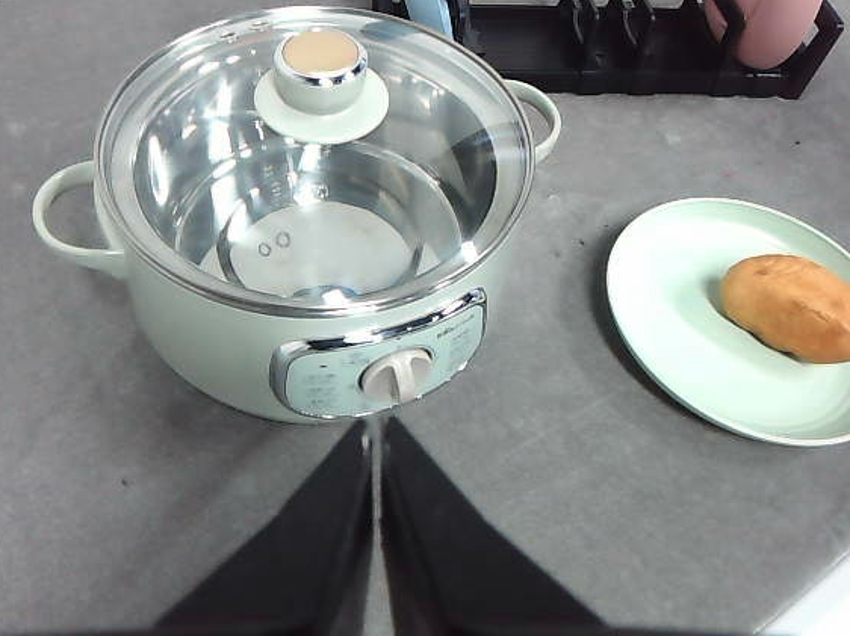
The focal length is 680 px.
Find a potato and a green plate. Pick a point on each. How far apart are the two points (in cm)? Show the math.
Potato: at (787, 299), depth ≈ 45.1 cm
Green plate: at (673, 254), depth ≈ 53.5 cm
Gap across the image ≈ 5.0 cm
Depth gap = 53.5 - 45.1 = 8.4 cm
Straight-line distance = sqrt(gap across the image^2 + depth gap^2) = sqrt(5.0^2 + 8.4^2) = 9.8 cm
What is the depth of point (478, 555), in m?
0.083
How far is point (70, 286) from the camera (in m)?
0.490
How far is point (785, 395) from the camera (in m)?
0.459
